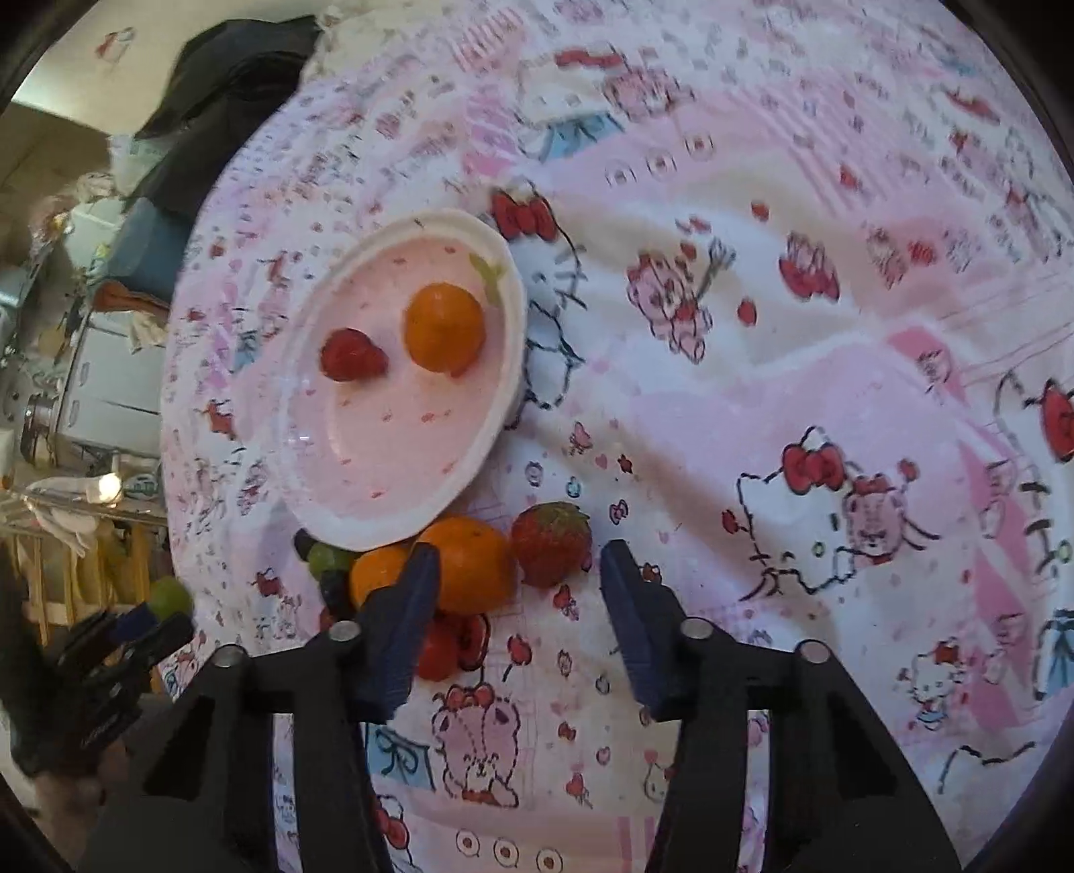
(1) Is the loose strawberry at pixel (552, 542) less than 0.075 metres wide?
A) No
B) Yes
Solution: B) Yes
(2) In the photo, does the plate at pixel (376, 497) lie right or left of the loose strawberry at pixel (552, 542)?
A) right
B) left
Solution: B) left
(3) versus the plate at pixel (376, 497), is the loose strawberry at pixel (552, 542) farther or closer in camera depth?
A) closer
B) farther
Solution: A) closer
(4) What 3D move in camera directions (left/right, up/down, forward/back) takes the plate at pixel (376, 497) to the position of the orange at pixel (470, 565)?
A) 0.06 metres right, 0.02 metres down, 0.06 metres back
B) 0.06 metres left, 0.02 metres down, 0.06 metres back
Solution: A) 0.06 metres right, 0.02 metres down, 0.06 metres back
